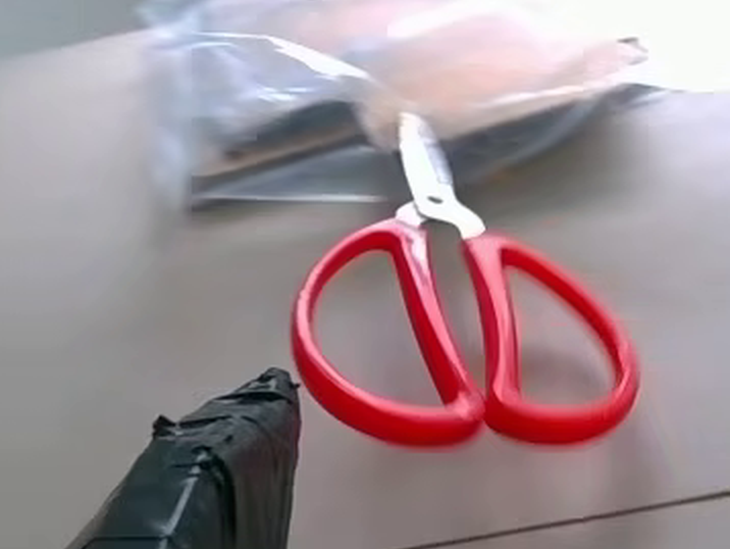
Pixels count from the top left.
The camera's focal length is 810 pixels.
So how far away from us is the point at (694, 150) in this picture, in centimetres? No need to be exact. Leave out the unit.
28
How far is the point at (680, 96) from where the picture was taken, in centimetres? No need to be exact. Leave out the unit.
31
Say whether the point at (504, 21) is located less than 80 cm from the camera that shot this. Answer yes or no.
Yes
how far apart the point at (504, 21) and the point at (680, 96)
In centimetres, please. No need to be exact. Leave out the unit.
8
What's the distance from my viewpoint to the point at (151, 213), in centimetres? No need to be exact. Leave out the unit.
34
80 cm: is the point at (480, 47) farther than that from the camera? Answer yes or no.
No
